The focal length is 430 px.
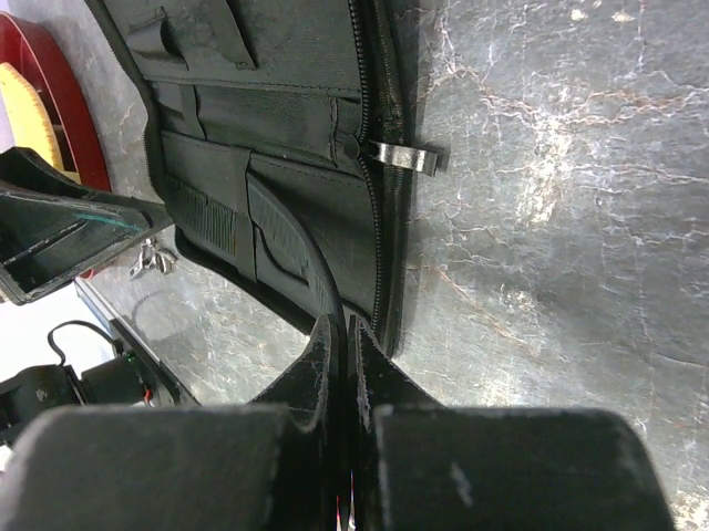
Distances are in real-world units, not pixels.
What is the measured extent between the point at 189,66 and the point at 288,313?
14.1 cm

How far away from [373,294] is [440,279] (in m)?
0.031

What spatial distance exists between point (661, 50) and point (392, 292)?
0.379ft

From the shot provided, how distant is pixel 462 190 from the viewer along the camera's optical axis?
0.151 m

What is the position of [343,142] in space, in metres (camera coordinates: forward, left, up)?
(0.168, 0.003, 0.048)

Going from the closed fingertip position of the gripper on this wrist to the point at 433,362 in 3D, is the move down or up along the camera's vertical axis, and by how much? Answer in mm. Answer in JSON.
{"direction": "down", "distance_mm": 20}

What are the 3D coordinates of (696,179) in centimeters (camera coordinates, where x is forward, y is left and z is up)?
(10.4, -8.4, 2.1)

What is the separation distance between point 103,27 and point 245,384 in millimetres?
261

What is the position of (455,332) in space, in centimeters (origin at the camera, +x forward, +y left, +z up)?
(17.3, -4.1, -2.6)

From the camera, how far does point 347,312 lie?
20.2 cm

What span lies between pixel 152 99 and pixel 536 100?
26.5cm

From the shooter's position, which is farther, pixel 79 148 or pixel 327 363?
pixel 79 148

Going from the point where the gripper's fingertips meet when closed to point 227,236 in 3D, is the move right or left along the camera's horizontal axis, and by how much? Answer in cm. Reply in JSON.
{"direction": "left", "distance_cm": 7.4}

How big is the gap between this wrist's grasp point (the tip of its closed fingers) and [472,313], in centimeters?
5.0

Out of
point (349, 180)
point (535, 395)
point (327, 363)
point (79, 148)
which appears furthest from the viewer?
point (79, 148)

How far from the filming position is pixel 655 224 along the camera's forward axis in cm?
11.3

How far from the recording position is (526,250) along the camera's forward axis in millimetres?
141

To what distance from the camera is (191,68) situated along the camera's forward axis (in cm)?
22.7

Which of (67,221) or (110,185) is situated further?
(110,185)

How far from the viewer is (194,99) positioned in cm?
24.3

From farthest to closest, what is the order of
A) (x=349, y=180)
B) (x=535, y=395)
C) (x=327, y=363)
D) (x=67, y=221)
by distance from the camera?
(x=67, y=221), (x=349, y=180), (x=535, y=395), (x=327, y=363)

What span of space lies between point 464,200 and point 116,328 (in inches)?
22.00

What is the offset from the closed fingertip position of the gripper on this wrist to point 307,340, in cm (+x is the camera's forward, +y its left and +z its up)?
(10.6, 2.5, -2.2)

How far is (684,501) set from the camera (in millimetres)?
129

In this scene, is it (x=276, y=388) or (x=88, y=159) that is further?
(x=88, y=159)

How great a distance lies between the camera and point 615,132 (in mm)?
113

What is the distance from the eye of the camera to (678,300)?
0.375 feet
